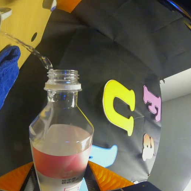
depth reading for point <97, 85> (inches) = 25.2
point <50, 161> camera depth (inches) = 3.1
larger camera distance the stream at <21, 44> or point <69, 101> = stream at <21, 44>
